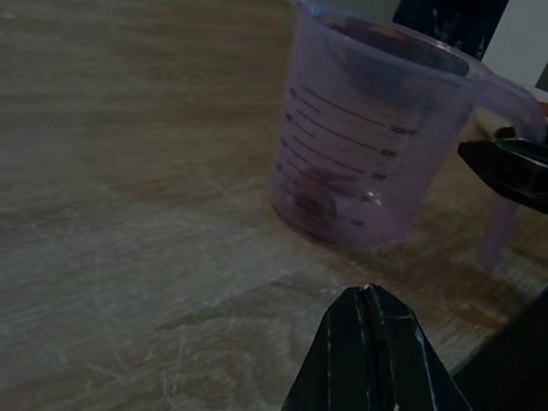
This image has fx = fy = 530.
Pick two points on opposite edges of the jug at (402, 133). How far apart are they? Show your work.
Physical span ≈ 12.3 cm
Opposite edges: (374, 243), (428, 37)
Span in pixels = √((428 − 374)² + (243 − 37)²) = 213 px
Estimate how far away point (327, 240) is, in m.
0.29
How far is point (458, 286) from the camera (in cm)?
29.2
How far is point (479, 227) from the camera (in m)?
0.37
